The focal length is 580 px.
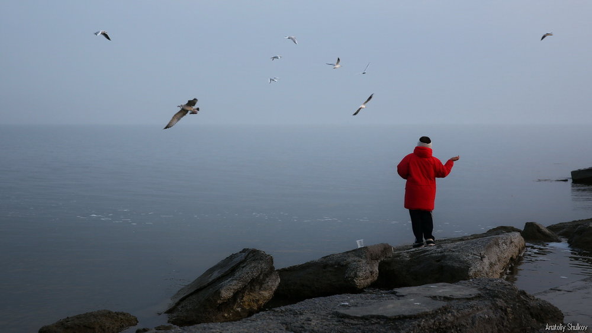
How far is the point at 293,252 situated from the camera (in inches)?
597

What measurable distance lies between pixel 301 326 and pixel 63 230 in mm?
13850

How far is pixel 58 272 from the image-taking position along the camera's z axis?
1343 cm

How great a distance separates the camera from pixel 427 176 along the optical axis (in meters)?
10.5

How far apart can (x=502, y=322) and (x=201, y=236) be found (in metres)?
12.0

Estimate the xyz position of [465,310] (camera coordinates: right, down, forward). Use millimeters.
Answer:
(1927, 1631, 6602)

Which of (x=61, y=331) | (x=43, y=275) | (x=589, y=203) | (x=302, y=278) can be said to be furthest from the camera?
(x=589, y=203)

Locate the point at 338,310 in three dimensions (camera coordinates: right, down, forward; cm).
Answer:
(50, 169, 680)

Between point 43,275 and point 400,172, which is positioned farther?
point 43,275

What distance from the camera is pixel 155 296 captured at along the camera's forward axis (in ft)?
37.8

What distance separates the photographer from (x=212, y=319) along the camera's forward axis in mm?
8672

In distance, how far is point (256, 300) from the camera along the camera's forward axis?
916cm

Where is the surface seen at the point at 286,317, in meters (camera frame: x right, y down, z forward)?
(-0.11, 1.75, 6.71)

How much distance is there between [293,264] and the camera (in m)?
14.0

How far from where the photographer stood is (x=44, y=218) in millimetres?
20141

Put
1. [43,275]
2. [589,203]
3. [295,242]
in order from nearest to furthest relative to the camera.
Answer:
[43,275], [295,242], [589,203]

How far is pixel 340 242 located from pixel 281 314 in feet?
32.2

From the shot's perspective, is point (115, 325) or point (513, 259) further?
point (513, 259)

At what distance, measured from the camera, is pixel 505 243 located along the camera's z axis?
10531 millimetres

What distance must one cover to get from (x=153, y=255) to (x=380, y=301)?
9.25 m

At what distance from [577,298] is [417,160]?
351cm

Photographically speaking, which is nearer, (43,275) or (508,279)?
(508,279)

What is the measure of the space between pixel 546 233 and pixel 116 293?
9.84 m
